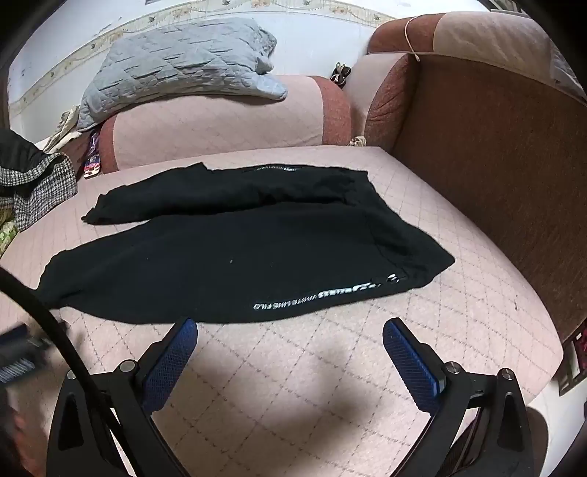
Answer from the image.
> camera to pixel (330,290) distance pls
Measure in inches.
7.6
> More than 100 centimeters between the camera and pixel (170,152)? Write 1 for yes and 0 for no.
0
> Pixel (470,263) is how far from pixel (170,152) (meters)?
0.719
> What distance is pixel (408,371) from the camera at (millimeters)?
76
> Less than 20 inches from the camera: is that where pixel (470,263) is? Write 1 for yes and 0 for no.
1
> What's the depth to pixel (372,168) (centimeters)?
46.7
